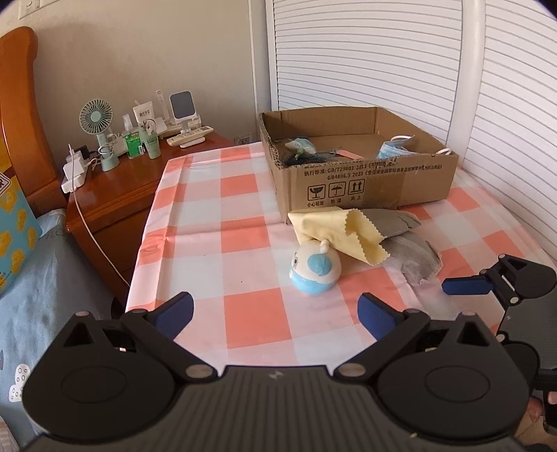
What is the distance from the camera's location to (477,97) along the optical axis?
338 millimetres

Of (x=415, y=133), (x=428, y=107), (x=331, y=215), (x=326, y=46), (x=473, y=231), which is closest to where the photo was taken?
(x=331, y=215)

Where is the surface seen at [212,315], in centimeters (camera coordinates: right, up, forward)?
(-5.8, -7.6, 22.7)

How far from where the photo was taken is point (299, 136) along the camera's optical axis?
0.48 m

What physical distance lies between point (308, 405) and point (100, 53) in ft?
3.24

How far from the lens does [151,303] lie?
0.759 feet

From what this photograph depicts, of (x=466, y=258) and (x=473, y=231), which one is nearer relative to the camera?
(x=466, y=258)

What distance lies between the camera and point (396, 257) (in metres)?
0.24

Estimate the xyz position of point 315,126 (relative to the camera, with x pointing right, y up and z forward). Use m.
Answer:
(0.079, 0.212, 0.477)

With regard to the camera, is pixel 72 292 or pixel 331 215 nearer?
pixel 331 215

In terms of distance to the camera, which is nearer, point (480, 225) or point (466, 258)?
point (466, 258)

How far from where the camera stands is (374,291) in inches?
9.26

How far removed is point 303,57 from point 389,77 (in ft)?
1.16

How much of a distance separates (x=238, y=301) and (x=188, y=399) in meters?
0.19

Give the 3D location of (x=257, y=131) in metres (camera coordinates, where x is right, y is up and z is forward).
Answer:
(-0.080, 0.457, 1.092)

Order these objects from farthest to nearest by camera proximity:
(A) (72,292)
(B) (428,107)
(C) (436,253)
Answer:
(B) (428,107) > (A) (72,292) > (C) (436,253)

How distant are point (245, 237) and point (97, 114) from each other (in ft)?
2.01

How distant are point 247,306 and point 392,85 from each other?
2.068 ft

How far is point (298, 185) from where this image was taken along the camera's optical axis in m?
0.27

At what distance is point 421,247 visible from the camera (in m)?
0.24

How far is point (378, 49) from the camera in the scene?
506mm

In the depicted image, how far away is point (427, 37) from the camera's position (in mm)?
378

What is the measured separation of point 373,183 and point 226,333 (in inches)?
8.99
